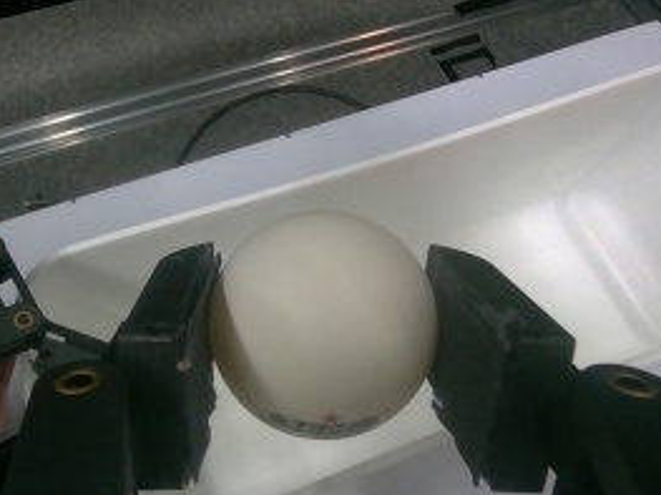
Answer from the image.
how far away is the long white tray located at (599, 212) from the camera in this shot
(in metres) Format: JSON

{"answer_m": 0.298}

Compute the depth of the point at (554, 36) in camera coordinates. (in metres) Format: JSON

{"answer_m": 1.333}

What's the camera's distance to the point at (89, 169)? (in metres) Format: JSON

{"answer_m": 1.144}

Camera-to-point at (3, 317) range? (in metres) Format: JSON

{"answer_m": 0.137}

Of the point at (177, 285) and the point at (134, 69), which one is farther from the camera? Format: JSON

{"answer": "point at (134, 69)"}

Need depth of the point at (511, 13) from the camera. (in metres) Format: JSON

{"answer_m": 1.330}

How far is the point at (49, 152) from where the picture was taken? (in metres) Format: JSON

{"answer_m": 1.153}

